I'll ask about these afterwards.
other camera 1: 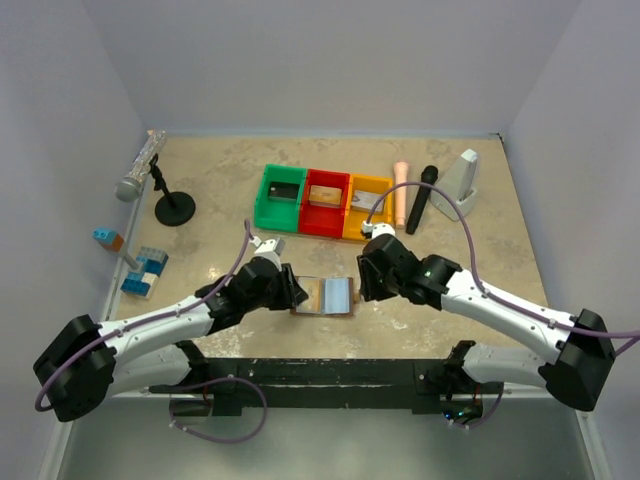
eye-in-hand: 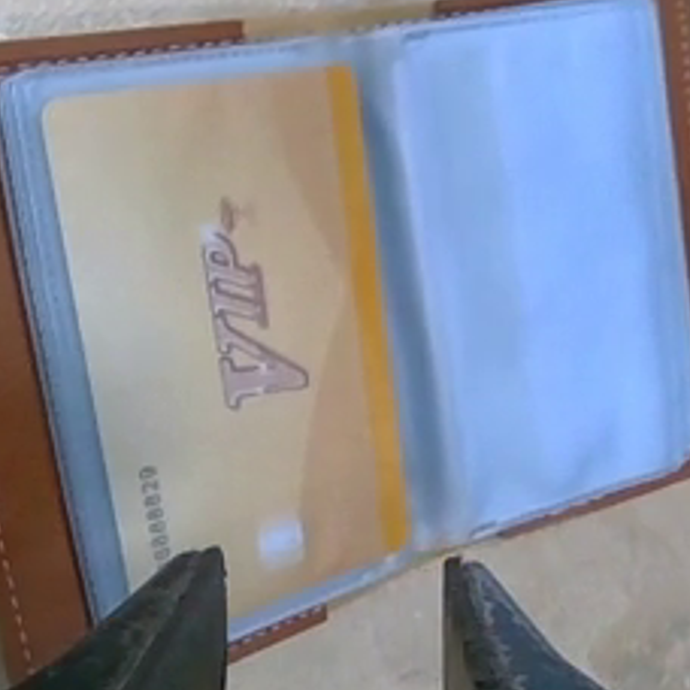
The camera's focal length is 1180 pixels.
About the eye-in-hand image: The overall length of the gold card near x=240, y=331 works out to 3 inches.
